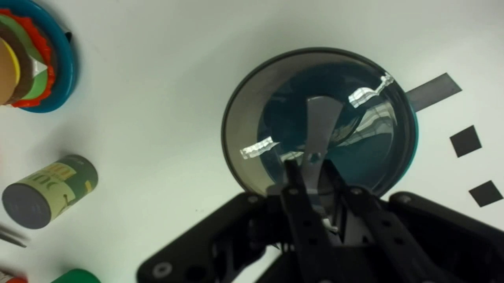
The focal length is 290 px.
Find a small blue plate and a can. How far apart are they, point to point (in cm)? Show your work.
Small blue plate: at (68, 80), depth: about 24.7 cm
Can: at (54, 189), depth: about 24.3 cm
Gap in the image plane: about 9.3 cm
Depth gap = 24.7 - 24.3 = 0.4 cm
Distance = sqrt(gap in the image plane^2 + depth gap^2) = sqrt(9.3^2 + 0.4^2) = 9.3 cm
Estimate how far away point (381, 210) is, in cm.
10.7
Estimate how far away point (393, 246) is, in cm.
8.6
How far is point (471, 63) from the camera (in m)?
0.20
